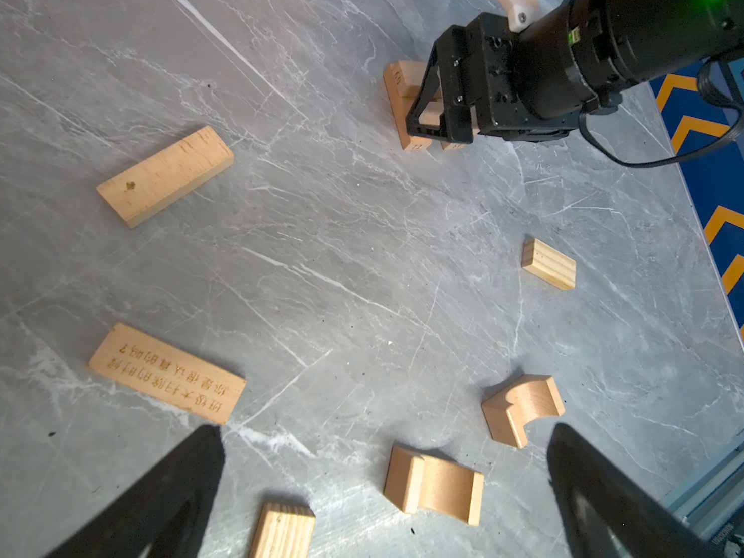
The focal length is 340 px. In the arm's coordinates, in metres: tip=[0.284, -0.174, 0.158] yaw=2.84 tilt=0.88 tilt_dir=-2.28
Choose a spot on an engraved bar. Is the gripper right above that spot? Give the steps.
Engraved bar: pixel (167, 372)
Where the gripper would land: (285, 403)
Error right in the picture: about -0.067 m
Error up in the picture: about 0.018 m
Picture right, in the arm's axes = (cos(yaw), sin(yaw)) = (cos(2.84), sin(2.84)) = (-0.955, 0.297)
Picture up, in the arm's axes = (-sin(yaw), cos(yaw)) = (-0.297, -0.955)
Move = error right * picture right + error up * picture up = -0.067 * (-0.955, 0.297) + 0.018 * (-0.297, -0.955) = (0.059, -0.037) m
New position = tip + move = (0.284, -0.174) + (0.059, -0.037) = (0.343, -0.211) m
Distance to move = sqrt(0.059^2 + (-0.037)^2) = 0.070 m
Lined up (within 0.02 m)? 0.070 >= 0.02, so no
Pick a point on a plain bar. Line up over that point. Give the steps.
Plain bar: pixel (165, 176)
Where the gripper would land: (285, 403)
Error right in the picture: about -0.085 m
Error up in the picture: about 0.125 m
Picture right, in the arm's axes = (cos(yaw), sin(yaw)) = (cos(2.84), sin(2.84)) = (-0.955, 0.297)
Picture up, in the arm's axes = (-sin(yaw), cos(yaw)) = (-0.297, -0.955)
Move = error right * picture right + error up * picture up = -0.085 * (-0.955, 0.297) + 0.125 * (-0.297, -0.955) = (0.044, -0.145) m
New position = tip + move = (0.284, -0.174) + (0.044, -0.145) = (0.328, -0.319) m
Distance to move = sqrt(0.044^2 + (-0.145)^2) = 0.152 m
Lined up before moving (within 0.02 m)? 0.152 >= 0.02, so no
